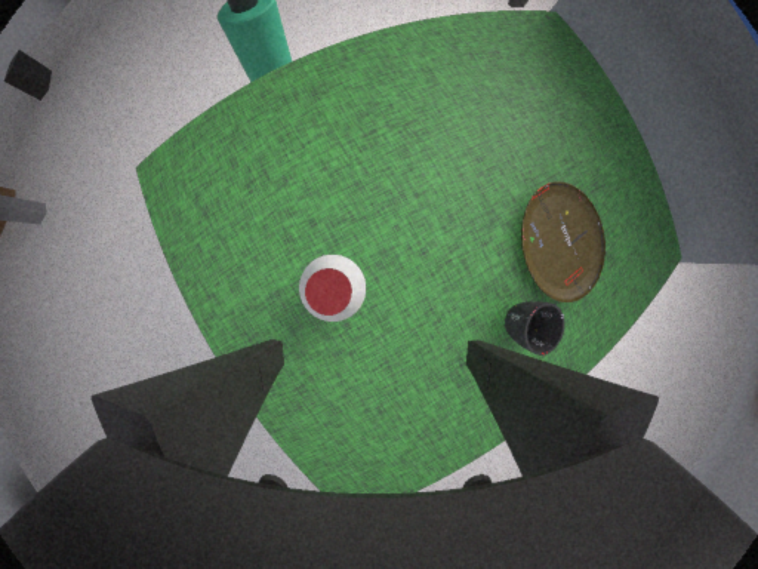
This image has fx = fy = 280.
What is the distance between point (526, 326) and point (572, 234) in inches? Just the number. 6.3
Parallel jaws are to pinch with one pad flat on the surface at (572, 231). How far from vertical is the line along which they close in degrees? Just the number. 0
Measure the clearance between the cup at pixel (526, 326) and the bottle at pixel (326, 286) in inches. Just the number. 6.3
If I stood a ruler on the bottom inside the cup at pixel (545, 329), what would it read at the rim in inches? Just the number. 2.0
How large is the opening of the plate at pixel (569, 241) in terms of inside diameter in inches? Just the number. 5.9
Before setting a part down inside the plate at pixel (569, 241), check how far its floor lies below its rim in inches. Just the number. 0.4
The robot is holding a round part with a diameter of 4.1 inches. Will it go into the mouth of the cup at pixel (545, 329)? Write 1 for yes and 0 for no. 0
